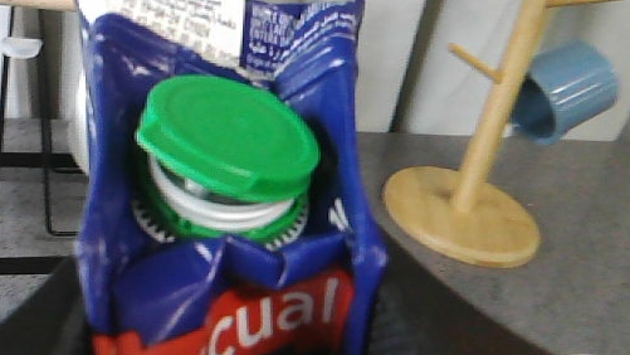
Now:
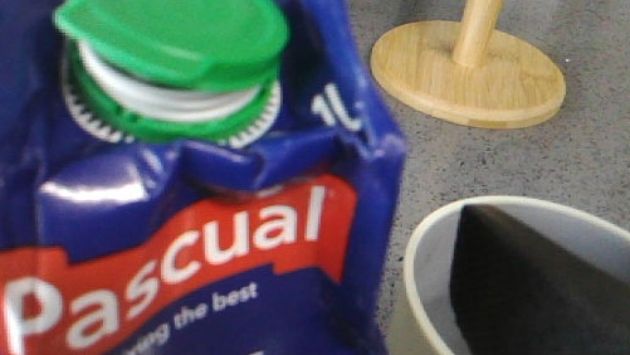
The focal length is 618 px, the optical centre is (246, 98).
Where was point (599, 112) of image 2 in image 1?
[564, 252]
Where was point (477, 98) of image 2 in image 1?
[478, 242]
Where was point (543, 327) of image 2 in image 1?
on the gripper
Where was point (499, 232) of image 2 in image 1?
on the gripper
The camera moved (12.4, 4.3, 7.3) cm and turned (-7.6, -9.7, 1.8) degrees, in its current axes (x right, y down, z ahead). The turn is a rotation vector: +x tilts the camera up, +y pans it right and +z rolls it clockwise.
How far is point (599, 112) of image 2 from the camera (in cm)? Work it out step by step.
Same point in image 1: (564, 252)
Lens distortion: small
Without the rotation = (564, 252) rotated by (7.6, 9.7, -1.8) degrees = (704, 167)
Parallax in x = 704 − 599 = 105 px
Pixels from centre = 704 − 246 = 458 px
Depth = (focal length × move right − pixels from centre × move ahead) / parallax = (618 × 12.4 − 458 × 7.3) / 105 = (7663.2 − 3343.4) / 105 = 4319.8 / 105 = 41.1 cm
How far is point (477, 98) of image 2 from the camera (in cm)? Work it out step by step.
Same point in image 1: (478, 242)
Lens distortion: small
Without the rotation = (478, 242) rotated by (7.6, 9.7, -1.8) degrees = (604, 156)
Parallax in x = 604 − 477 = 127 px
Pixels from centre = 604 − 246 = 358 px
Depth = (focal length × move right − pixels from centre × move ahead) / parallax = (618 × 12.4 − 358 × 7.3) / 127 = (7663.2 − 2613.4) / 127 = 5049.8 / 127 = 39.8 cm
